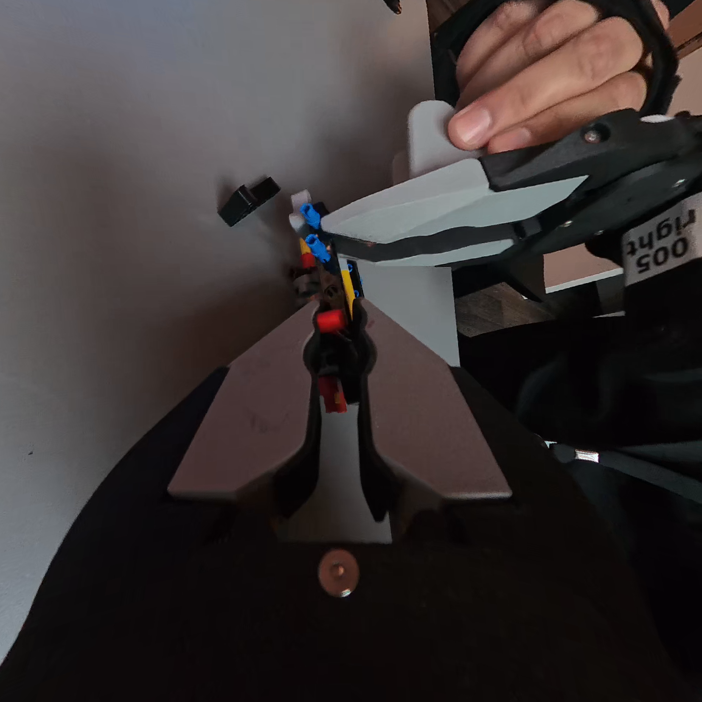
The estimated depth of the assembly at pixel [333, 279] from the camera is 13.7 cm.
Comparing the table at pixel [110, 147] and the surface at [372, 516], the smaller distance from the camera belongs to the table at pixel [110, 147].
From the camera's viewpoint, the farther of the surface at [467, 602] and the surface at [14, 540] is the surface at [14, 540].
